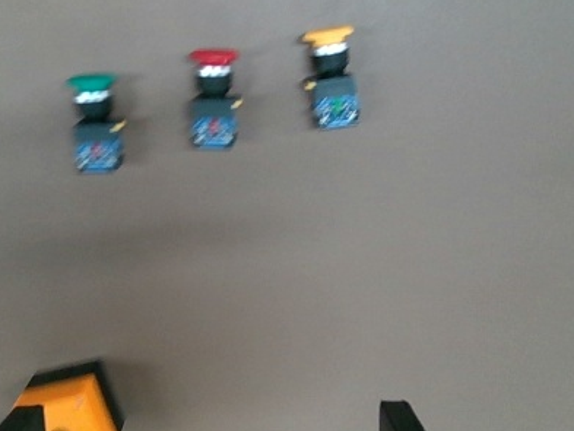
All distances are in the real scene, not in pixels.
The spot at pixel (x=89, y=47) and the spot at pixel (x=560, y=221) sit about 44.2 cm from each other.
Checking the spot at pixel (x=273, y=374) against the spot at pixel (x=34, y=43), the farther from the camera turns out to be the spot at pixel (x=273, y=374).
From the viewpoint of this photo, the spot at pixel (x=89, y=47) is 45.8 cm away.
